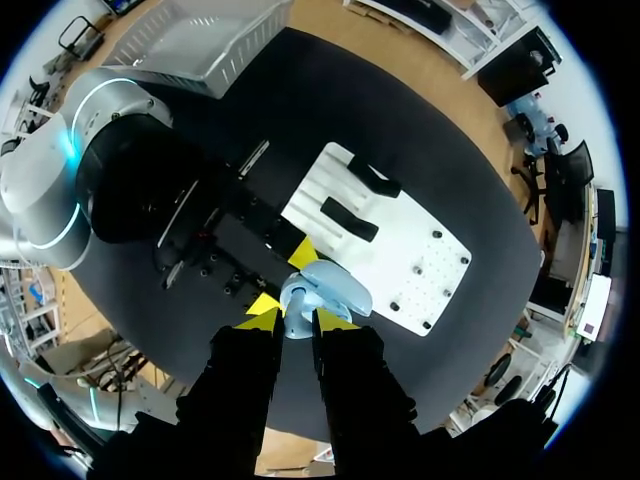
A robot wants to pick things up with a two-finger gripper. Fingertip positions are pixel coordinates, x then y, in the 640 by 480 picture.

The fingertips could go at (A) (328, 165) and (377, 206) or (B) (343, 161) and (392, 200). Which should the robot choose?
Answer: B

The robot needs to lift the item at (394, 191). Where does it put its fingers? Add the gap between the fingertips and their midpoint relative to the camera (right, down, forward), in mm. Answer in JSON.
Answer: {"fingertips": [[361, 193], [377, 167]], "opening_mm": 42, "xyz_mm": [79, -68, 252]}

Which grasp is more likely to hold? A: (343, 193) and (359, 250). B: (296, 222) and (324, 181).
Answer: A

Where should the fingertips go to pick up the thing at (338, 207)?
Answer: [[335, 234], [354, 205]]

